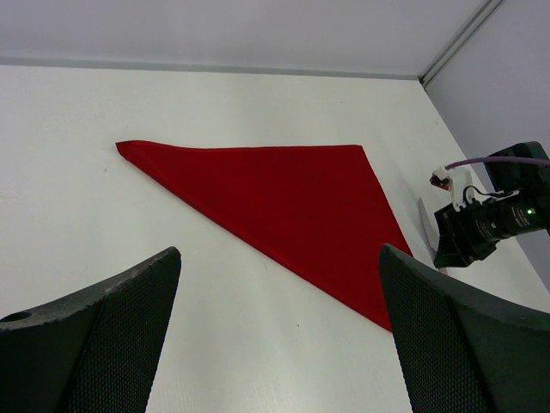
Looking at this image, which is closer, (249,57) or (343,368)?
(343,368)

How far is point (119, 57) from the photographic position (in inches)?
23.47

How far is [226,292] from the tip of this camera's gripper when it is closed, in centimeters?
33.6

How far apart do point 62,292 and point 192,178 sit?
0.229 meters

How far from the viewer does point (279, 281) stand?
49.6 cm

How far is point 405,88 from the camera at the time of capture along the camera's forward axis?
85.0cm

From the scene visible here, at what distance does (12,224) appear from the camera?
414mm

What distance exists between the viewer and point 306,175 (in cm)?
60.3

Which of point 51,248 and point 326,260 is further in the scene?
point 326,260

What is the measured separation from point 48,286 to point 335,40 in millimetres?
683

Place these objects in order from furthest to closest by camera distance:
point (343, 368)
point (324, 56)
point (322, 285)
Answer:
point (324, 56) → point (322, 285) → point (343, 368)

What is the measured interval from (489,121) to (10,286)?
96.7 cm

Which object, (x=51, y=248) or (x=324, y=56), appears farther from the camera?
(x=324, y=56)

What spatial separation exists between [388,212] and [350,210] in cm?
8.4

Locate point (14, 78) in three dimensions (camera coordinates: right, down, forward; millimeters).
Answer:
(-403, -196, 507)

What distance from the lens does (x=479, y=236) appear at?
523mm

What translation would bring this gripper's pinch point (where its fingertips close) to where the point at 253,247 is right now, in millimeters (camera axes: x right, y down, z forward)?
(-37, 40, 359)

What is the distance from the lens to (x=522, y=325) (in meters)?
0.064

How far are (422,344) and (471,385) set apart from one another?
0.026 m

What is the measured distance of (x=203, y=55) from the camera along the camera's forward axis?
64.9cm

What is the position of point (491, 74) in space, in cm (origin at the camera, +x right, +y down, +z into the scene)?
(50.0, -31.5, 78.5)

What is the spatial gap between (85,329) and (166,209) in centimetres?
42.9

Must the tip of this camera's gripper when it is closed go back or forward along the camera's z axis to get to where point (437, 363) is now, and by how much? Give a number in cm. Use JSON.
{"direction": "back", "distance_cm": 5.6}

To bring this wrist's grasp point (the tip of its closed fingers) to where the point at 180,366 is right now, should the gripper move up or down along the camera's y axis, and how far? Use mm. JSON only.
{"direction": "down", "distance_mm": 172}

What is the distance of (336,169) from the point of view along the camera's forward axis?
2.079 ft

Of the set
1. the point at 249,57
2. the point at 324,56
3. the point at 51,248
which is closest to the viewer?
the point at 51,248

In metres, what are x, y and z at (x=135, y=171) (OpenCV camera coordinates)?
(-0.215, -0.054, 0.500)
